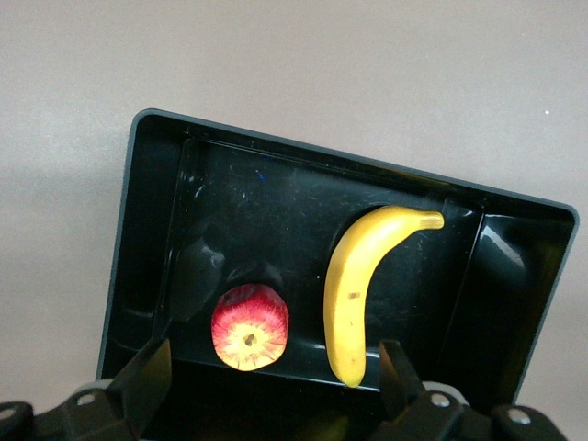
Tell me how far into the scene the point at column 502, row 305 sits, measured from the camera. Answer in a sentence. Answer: The point at column 502, row 305 has a depth from the camera of 0.313m.
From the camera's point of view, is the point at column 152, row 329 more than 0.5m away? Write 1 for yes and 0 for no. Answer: 0
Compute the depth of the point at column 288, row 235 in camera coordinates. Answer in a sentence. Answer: The distance from the camera to the point at column 288, row 235 is 0.346m.
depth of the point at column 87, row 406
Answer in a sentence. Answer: The photo places the point at column 87, row 406 at a depth of 0.100m.
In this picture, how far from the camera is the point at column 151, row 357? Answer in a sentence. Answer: The point at column 151, row 357 sits 0.131m from the camera.
